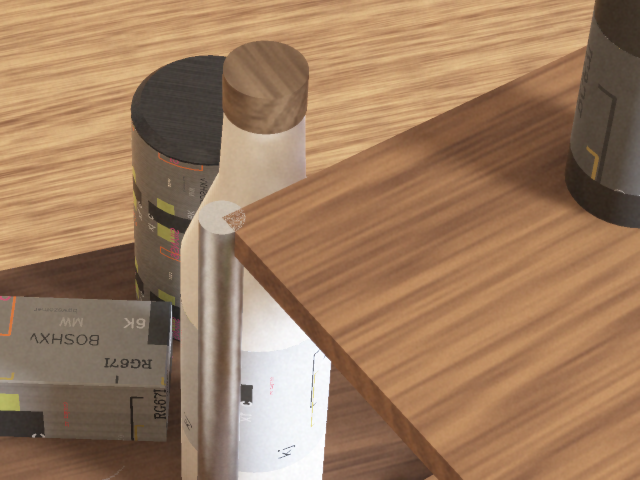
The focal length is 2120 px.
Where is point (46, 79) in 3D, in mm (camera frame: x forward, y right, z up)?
(2357, -304, 178)

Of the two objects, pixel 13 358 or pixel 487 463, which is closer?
pixel 487 463

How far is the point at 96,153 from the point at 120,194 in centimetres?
6.7

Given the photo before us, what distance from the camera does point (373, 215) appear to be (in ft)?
2.270

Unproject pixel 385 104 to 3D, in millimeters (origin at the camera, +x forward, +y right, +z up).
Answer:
(2353, 73, 150)

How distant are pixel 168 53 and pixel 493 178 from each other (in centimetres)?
171.5

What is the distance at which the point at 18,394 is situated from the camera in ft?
2.919

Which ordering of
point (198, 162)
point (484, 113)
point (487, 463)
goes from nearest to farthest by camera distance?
point (487, 463), point (484, 113), point (198, 162)

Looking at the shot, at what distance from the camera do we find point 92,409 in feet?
2.942

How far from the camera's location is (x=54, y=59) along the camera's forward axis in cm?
238.0

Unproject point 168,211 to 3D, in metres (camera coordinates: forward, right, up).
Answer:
(0.889, -0.064, 0.012)

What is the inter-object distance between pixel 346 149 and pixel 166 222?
141.2 cm

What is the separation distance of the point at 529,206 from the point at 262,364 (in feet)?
0.499

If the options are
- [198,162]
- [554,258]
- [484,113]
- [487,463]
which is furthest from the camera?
[198,162]

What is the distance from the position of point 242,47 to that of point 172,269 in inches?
7.58

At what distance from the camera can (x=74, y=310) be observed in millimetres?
912

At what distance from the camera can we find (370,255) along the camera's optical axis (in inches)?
26.76

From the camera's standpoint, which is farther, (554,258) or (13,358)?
(13,358)

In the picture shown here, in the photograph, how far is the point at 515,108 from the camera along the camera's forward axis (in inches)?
28.75

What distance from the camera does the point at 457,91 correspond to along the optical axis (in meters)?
2.373

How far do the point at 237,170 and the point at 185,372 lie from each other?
11.5 cm

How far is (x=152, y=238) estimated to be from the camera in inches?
35.81
